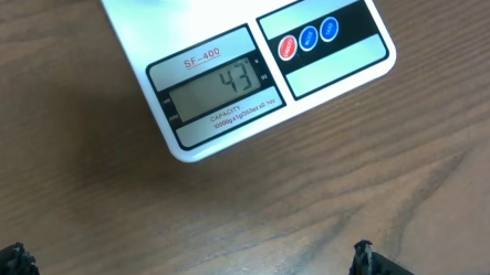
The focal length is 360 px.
The object referred to as the display located at 230,82 is roughly 5cm long.
The width across the display located at 230,82 works out to 2cm.
The estimated depth of the scale from the camera is 22cm.
